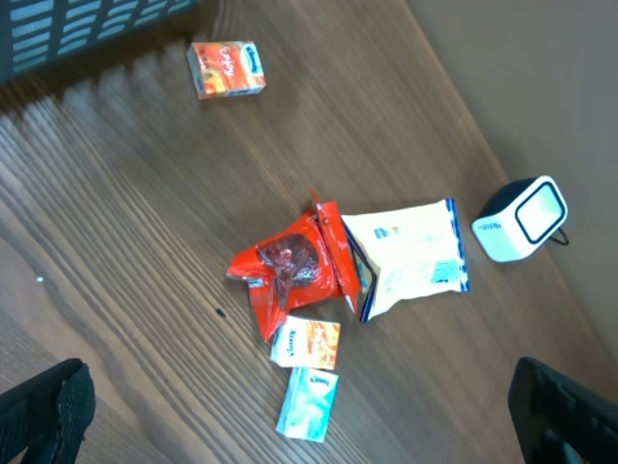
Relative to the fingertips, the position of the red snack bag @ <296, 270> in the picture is higher.
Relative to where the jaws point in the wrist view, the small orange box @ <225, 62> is 1.6 in up.
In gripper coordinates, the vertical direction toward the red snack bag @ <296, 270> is down.
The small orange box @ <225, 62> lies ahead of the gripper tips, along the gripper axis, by 15.7 in.
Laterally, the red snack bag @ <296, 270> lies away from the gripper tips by 0.2 in to the left.
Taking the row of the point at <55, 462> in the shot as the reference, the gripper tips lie above it.
